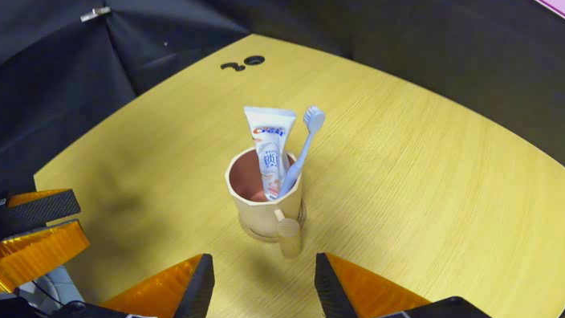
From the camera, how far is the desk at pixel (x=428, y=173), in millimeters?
356
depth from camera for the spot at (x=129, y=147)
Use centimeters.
43.7
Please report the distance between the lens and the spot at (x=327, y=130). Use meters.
0.428
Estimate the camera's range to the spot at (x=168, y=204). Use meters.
0.353
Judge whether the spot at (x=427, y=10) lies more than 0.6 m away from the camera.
no
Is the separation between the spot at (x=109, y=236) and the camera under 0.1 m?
no
